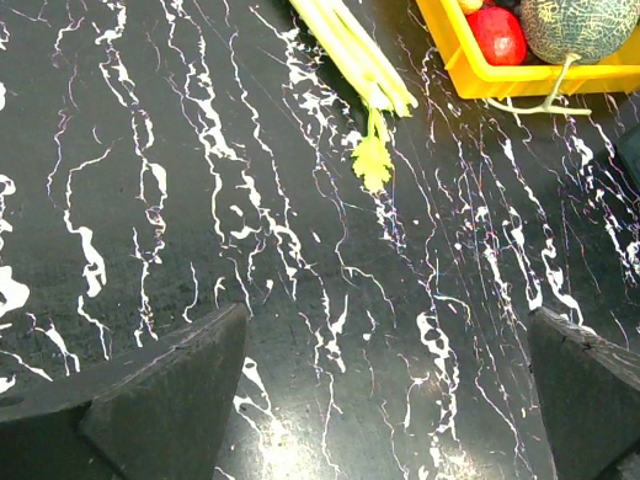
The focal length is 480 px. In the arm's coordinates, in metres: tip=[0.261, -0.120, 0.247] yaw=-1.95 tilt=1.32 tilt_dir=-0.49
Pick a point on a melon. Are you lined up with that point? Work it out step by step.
Melon: pixel (581, 0)
Where the gripper would land if lowered straight down: (258, 406)
Gap right in the picture: about 0.237 m
Gap up in the picture: about 0.372 m
Picture right, in the arm's axes = (cos(yaw), sin(yaw)) = (cos(-1.95), sin(-1.95)) = (-0.370, -0.929)
Picture up, in the arm's axes = (-sin(yaw), cos(yaw)) = (0.929, -0.370)
Move = gap right * picture right + gap up * picture up = 0.237 * (-0.370, -0.929) + 0.372 * (0.929, -0.370) = (0.258, -0.358) m
Target = tip + move = (0.261, -0.120) + (0.258, -0.358) = (0.519, -0.478) m
Distance to move = sqrt(0.258^2 + (-0.358)^2) = 0.441 m
Lined up (within 0.02 m)? 0.441 >= 0.02, so no
